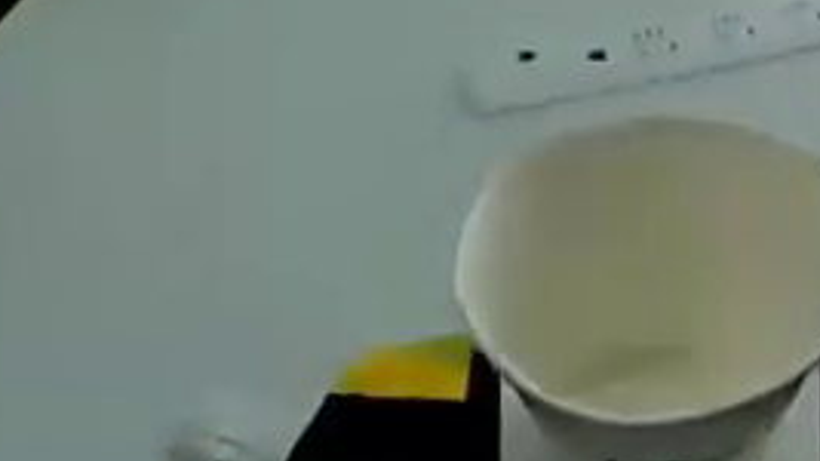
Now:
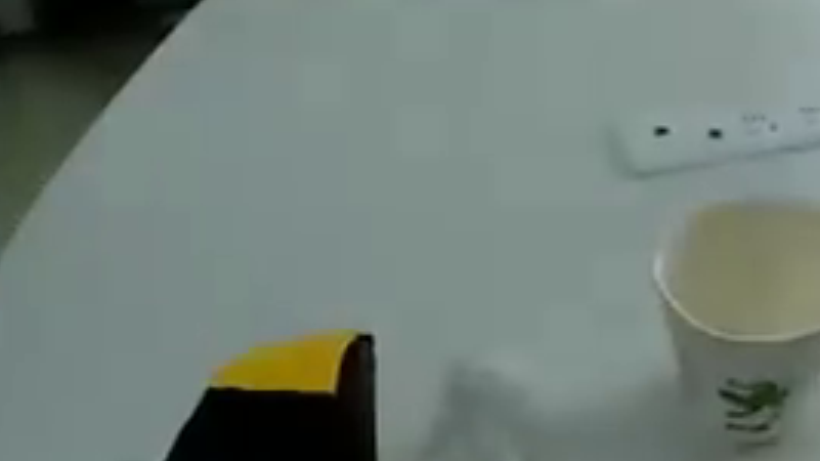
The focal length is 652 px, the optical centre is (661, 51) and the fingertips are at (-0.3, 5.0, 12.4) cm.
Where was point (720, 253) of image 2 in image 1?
[574, 201]
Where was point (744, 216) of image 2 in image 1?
[605, 147]
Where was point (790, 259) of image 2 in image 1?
[672, 204]
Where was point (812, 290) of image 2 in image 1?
[703, 257]
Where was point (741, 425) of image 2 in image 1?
out of view
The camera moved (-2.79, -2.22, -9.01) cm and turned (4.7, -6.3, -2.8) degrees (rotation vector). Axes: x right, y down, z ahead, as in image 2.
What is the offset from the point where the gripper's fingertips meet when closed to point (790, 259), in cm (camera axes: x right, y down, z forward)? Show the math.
Same point in image 1: (672, 204)
Lens distortion: too large to triangulate
Depth by eye ≈ 21.7 cm
Right of the camera ≈ 4.5 cm
Down from the camera ≈ 7.3 cm
From the fingertips = (right, down, depth) - fingertips = (4.5, 7.3, 21.7) - (-0.3, 5.0, 12.4) = (4.8, 2.3, 9.3) cm
If I closed now, would that point be between the fingertips? no
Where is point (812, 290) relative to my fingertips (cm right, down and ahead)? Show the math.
Same point in image 1: (703, 257)
Lens distortion: too large to triangulate
Depth by eye ≈ 21.1 cm
Right of the camera ≈ 5.2 cm
Down from the camera ≈ 8.3 cm
From the fingertips = (right, down, depth) - fingertips = (5.2, 8.3, 21.1) - (-0.3, 5.0, 12.4) = (5.5, 3.3, 8.7) cm
If I closed now, would that point be between the fingertips? no
